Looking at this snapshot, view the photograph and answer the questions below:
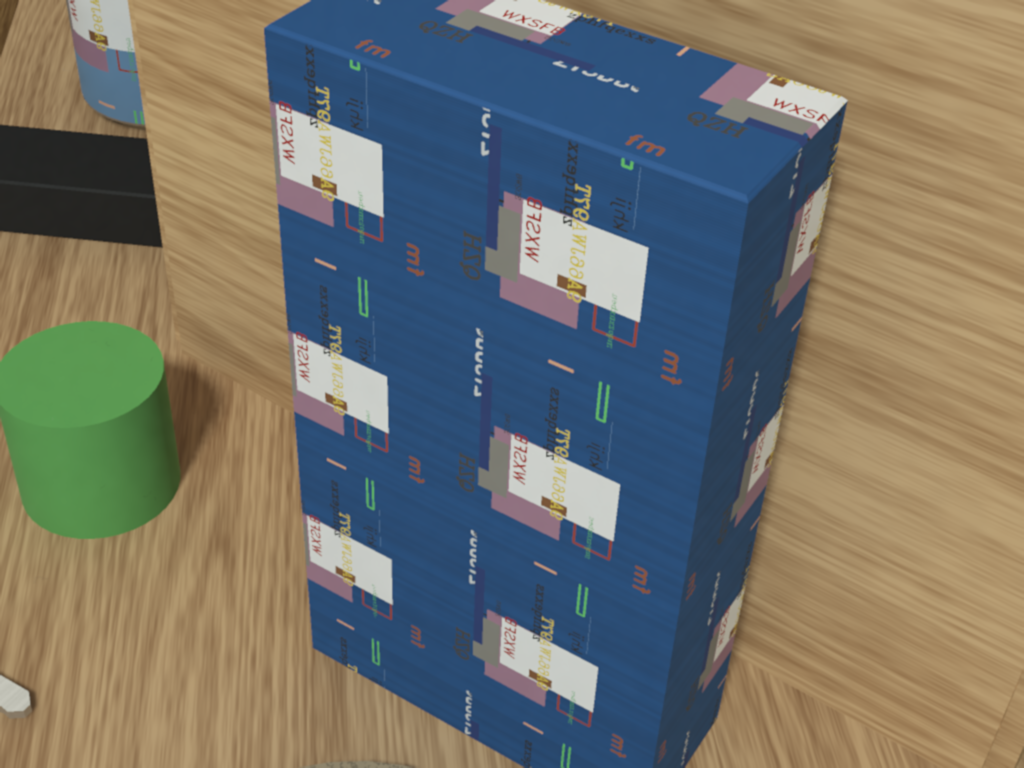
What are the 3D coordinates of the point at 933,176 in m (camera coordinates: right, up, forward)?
(0.077, 0.038, 0.266)

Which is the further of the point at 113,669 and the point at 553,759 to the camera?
the point at 113,669

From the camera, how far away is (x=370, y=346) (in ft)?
0.95

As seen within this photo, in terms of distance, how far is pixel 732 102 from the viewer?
9.50 inches

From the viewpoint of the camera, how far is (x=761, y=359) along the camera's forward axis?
0.26m

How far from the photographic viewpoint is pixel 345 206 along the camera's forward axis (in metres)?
0.27

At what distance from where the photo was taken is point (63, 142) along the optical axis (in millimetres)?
504

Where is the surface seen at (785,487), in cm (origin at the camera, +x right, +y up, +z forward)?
(6.2, -2.3, 32.9)

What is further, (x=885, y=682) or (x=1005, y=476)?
(x=885, y=682)

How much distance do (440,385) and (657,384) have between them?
0.166 ft

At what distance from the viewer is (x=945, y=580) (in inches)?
12.42

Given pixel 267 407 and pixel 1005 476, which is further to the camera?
pixel 267 407

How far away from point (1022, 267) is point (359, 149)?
12.2 cm

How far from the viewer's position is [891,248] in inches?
11.01

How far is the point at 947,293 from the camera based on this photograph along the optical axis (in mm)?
277

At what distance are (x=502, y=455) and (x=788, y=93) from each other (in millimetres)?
88

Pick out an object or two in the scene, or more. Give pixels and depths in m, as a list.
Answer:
- cylinder (89, 428): 0.368 m

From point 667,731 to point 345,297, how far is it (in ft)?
0.38
